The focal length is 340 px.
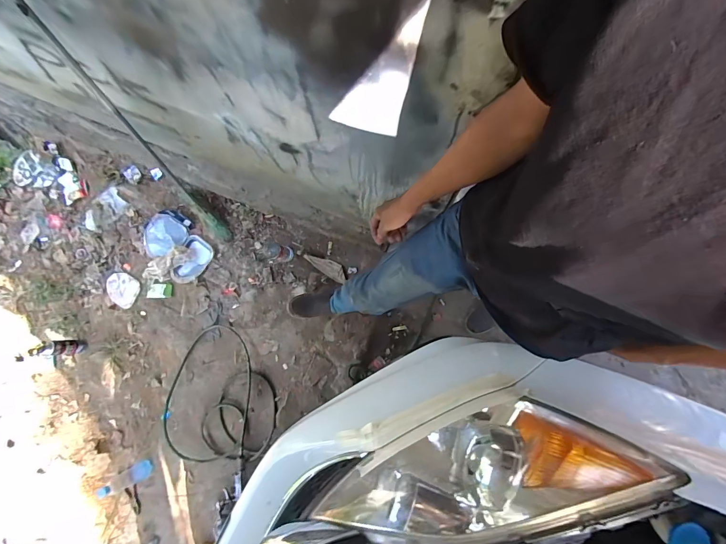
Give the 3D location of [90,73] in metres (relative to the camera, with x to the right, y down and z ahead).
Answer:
(-0.767, -0.560, 0.949)

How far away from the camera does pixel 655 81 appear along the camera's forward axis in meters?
0.207

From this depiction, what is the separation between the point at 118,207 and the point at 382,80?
1671mm

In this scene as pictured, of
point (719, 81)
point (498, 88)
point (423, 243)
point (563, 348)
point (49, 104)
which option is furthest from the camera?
point (49, 104)

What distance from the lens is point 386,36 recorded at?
1.560ft

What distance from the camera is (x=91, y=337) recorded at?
1586 millimetres

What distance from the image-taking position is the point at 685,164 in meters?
0.212

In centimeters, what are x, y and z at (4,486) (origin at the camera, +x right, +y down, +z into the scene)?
(-158.3, 94.9, 147.5)

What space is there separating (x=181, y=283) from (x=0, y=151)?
1279 millimetres

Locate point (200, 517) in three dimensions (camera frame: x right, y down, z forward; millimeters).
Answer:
(-686, 1036, 1417)

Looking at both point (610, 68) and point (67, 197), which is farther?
point (67, 197)

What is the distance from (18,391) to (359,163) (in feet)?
6.321

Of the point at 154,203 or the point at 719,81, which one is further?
the point at 154,203

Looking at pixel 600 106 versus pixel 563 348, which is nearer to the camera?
pixel 600 106

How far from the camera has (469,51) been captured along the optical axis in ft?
1.483

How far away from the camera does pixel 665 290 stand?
0.269 metres

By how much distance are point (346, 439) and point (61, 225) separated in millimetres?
1832

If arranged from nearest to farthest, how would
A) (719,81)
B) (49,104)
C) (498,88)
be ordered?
(719,81)
(498,88)
(49,104)

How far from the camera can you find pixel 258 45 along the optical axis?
568 mm

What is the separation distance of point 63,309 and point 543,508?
2045mm

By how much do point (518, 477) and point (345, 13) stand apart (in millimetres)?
754

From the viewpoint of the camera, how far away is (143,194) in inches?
66.30

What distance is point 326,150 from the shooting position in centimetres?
83.2
